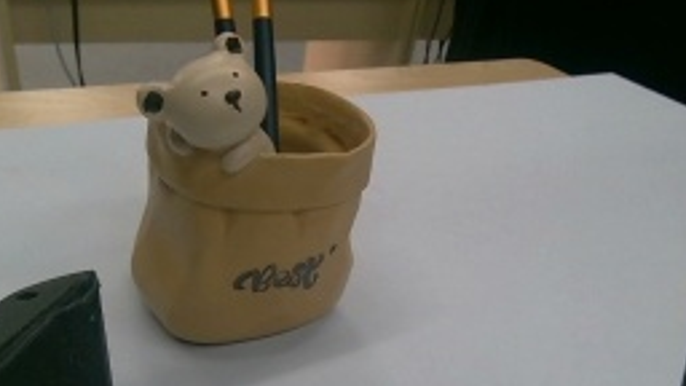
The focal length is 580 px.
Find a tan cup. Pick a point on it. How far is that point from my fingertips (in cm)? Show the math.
Where the fingertips would meet: at (387, 316), depth ≈ 11.2 cm
Tan cup: at (242, 250), depth ≈ 18.7 cm
Forward = object depth - fingertip depth = 18.7 - 11.2 = 7.5 cm
Right of the fingertips ≈ -3.9 cm
Down from the fingertips ≈ -1.7 cm
Total distance = sqrt(forward^2 + right^2 + down^2) = sqrt(7.5^2 + (-3.9)^2 + (-1.7)^2) = 8.6 cm
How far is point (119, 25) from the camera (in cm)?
141.0
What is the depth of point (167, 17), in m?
1.458
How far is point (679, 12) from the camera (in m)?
1.036
